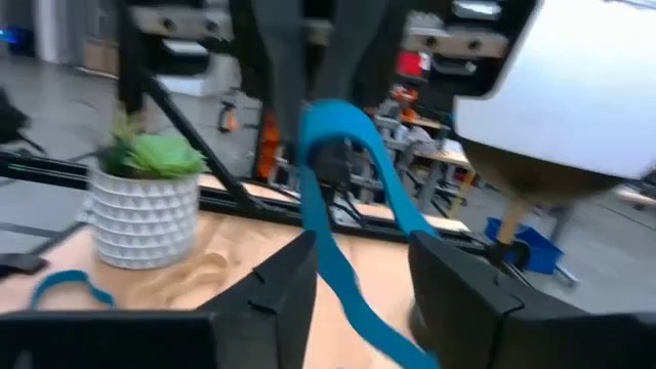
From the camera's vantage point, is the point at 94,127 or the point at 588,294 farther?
the point at 94,127

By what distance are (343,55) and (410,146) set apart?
2208mm

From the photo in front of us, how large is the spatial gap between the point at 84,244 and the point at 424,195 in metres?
2.63

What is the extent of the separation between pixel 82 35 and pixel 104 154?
6.37 meters

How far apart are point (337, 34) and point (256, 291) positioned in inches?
3.81

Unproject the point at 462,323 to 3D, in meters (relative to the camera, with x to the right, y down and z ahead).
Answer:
(0.029, 0.030, 0.072)

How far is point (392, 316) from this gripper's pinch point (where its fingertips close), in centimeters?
37.9

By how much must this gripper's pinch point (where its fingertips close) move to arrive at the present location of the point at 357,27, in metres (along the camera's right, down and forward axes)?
(0.000, -0.078, 0.014)

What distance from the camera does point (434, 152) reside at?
231.7 cm

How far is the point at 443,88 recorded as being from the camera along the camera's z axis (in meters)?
0.17

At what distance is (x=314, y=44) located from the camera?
0.489 ft

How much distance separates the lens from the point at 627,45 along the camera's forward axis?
0.27 meters

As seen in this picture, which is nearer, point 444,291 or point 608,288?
point 444,291

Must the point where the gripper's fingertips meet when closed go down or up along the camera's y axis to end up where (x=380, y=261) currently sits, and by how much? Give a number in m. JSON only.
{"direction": "down", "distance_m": 0.112}

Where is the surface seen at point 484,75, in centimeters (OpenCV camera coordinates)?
(8.0, -5.8, 17.1)

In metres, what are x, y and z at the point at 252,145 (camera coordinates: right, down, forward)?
(-0.620, -0.337, 2.685)

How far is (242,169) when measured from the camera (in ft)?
9.79

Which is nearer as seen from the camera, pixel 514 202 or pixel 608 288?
pixel 514 202

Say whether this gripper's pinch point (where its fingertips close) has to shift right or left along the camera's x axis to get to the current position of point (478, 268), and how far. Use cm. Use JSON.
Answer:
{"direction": "right", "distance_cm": 2.4}

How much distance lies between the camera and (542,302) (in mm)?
60

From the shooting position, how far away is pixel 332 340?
1.260ft

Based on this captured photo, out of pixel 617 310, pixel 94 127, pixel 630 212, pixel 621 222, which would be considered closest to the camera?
pixel 617 310

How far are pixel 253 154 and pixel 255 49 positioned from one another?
8.516 ft

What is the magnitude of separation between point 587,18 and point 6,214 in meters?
2.81

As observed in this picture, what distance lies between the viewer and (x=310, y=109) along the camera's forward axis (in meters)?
0.10

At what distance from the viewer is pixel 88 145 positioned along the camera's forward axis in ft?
9.90

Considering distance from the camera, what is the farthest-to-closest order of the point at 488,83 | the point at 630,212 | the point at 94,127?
the point at 630,212 > the point at 94,127 > the point at 488,83
